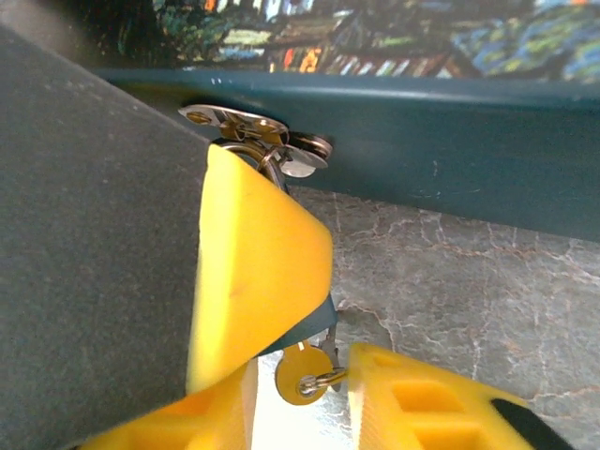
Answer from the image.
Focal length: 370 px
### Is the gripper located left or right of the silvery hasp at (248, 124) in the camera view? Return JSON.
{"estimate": "right"}

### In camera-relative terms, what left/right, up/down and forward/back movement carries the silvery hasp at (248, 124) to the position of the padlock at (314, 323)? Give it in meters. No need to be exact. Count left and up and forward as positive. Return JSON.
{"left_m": -0.01, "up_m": -0.04, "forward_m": 0.01}

